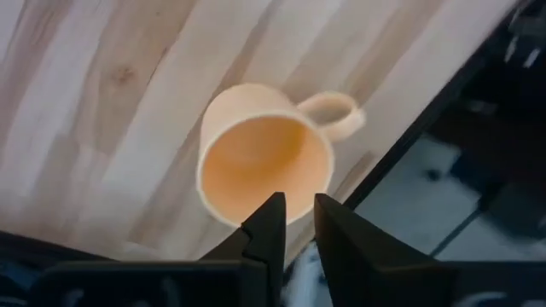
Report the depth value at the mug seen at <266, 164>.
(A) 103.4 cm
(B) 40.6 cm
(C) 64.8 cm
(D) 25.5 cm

D

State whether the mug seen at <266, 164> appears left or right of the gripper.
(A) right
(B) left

B

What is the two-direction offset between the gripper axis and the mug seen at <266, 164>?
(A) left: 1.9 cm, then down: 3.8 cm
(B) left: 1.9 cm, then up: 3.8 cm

A

